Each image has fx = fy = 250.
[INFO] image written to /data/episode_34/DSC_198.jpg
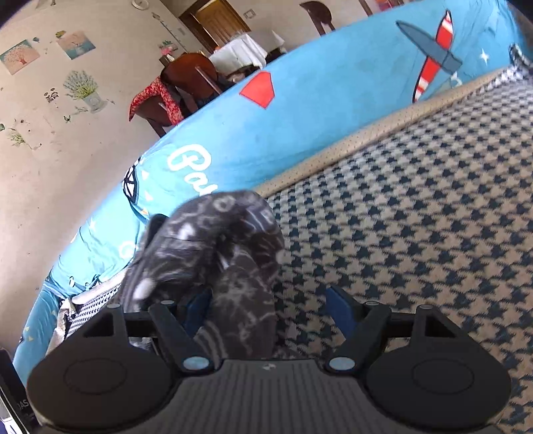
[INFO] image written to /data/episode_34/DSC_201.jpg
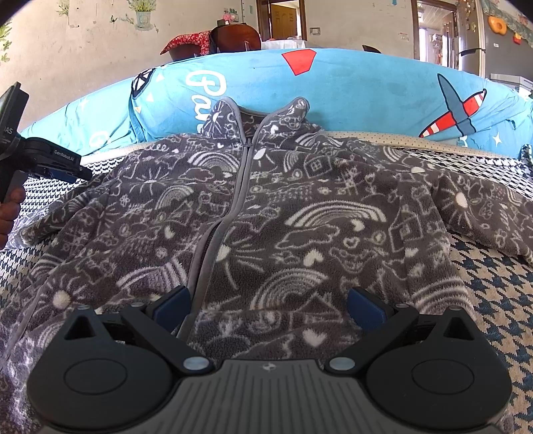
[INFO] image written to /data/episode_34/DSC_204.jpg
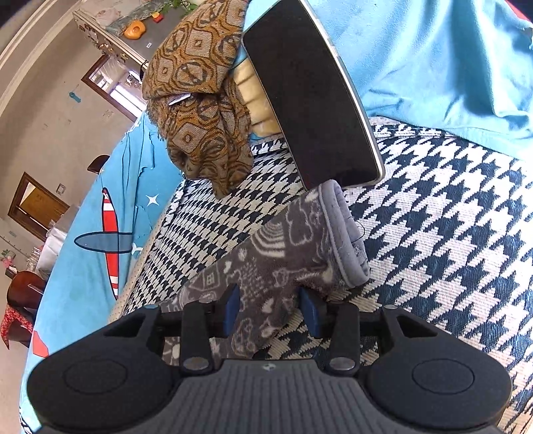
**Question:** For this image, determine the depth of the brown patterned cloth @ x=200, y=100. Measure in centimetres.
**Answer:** 22.3

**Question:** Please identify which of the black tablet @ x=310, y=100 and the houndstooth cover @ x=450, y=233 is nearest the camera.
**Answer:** houndstooth cover

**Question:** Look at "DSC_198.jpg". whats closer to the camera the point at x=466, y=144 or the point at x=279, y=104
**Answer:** point at x=466, y=144

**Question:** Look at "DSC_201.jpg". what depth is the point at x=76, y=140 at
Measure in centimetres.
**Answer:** 46.5

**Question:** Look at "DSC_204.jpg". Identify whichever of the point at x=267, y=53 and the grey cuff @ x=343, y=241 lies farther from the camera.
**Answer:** point at x=267, y=53

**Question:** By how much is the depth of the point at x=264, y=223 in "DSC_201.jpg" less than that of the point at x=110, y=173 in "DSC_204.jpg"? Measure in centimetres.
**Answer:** 20.7

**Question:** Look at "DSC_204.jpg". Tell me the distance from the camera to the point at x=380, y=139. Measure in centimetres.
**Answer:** 18.5

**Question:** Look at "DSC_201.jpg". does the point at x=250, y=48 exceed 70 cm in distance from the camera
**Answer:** yes

